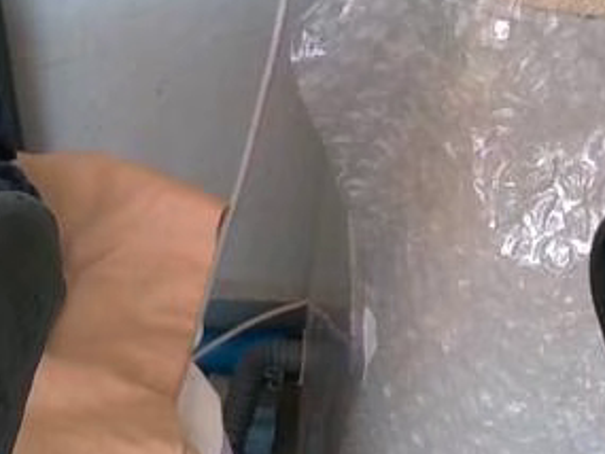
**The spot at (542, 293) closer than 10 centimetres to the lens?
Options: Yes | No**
No

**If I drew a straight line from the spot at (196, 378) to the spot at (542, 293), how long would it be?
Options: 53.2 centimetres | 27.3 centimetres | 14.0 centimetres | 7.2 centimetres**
14.0 centimetres

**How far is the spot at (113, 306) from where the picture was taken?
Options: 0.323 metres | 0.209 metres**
0.323 metres

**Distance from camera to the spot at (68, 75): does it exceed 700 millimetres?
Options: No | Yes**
Yes

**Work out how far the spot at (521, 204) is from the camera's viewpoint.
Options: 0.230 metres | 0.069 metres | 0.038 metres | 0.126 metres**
0.230 metres

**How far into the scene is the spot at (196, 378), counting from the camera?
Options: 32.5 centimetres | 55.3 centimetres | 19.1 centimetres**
32.5 centimetres

